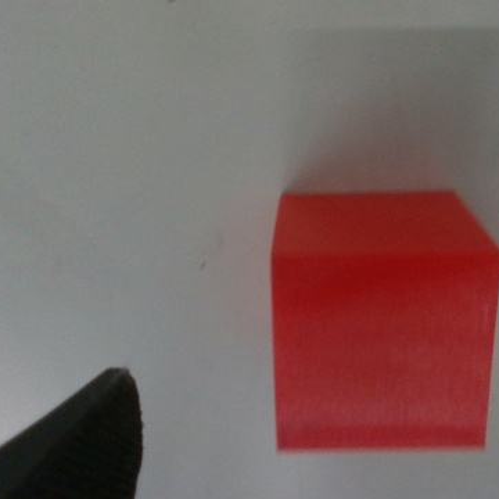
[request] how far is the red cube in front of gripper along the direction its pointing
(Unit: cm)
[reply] 1.6 centimetres.
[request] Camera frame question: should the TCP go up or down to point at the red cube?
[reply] Up.
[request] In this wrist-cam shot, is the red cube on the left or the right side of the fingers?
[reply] Right.
